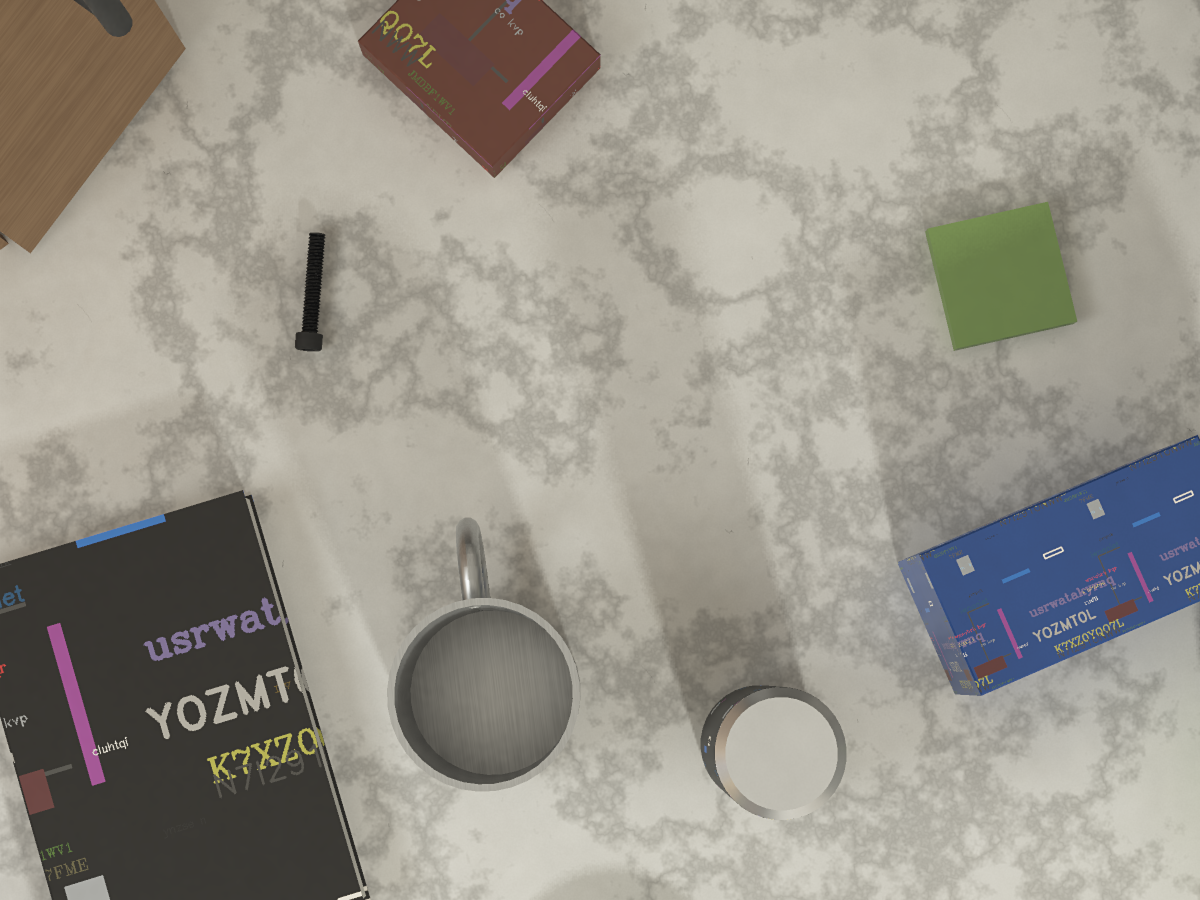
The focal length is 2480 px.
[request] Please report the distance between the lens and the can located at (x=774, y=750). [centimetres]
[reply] 99.1 cm.
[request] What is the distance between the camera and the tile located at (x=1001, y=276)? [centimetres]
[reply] 113.5 cm.
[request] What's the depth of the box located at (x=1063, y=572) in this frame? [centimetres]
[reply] 105.4 cm.
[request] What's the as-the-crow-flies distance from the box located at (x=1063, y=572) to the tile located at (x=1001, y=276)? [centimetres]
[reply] 15.5 cm.
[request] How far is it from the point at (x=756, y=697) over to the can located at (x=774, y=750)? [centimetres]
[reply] 2.2 cm.
